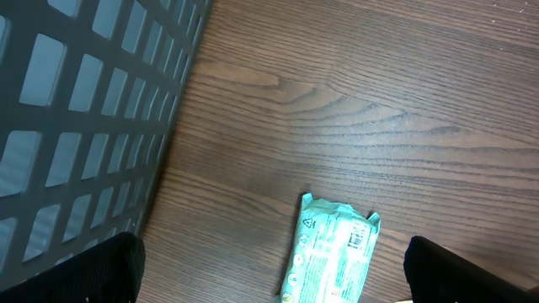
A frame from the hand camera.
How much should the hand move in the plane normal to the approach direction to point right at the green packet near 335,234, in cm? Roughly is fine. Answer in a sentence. To line the gripper up with the green packet near 335,234 in its own frame, it should move 6 cm right and 11 cm down.
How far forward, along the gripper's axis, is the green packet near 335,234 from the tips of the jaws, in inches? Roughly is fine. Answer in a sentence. Projected onto the approach axis, the distance from the fingertips to the green packet near 335,234 comes to 5 in.
